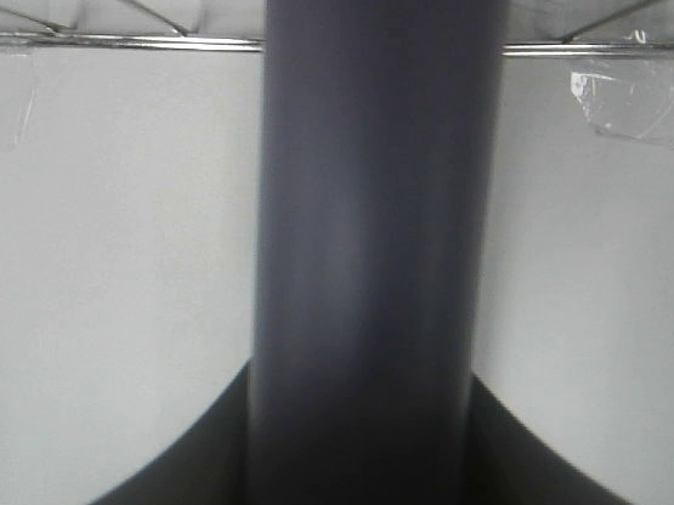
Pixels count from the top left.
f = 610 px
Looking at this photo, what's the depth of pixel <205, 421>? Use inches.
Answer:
Estimated at 3.6 in.
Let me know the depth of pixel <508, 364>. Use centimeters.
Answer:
About 21.1 cm.
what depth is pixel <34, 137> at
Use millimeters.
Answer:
Approximately 197 mm.
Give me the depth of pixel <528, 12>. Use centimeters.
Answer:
It's 18.1 cm away.
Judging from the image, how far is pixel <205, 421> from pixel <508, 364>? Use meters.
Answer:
Just about 0.145 m.
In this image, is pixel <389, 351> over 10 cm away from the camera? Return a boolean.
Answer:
false
